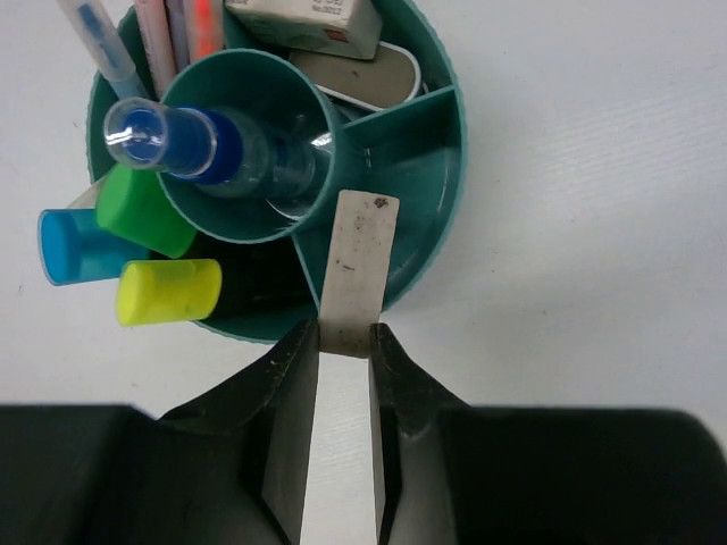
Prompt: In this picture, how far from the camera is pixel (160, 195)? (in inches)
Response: 6.2 inches.

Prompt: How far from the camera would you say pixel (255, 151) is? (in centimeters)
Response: 15.1 centimeters.

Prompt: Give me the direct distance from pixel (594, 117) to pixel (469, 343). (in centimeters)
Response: 14.1 centimeters.

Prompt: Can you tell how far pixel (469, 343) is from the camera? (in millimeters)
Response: 264 millimeters.

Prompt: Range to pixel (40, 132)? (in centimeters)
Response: 27.3 centimeters.

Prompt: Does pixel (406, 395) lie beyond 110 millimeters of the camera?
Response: No.

